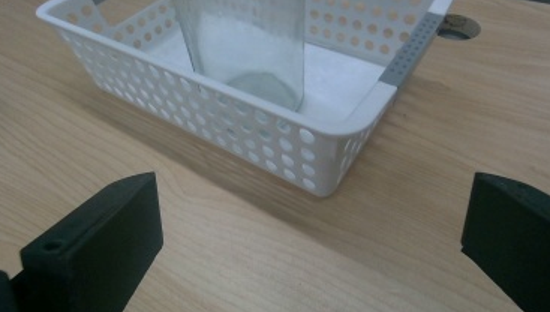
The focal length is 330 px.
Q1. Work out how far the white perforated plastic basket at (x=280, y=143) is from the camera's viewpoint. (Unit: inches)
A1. ~7.2 inches

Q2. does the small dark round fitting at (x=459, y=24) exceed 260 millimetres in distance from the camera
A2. yes

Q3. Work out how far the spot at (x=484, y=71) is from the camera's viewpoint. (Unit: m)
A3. ~0.276 metres

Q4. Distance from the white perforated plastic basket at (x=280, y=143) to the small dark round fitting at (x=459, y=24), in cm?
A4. ~26.1 centimetres

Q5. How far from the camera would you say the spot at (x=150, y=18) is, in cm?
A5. ~32.2 centimetres

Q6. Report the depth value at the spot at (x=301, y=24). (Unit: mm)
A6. ~207 millimetres

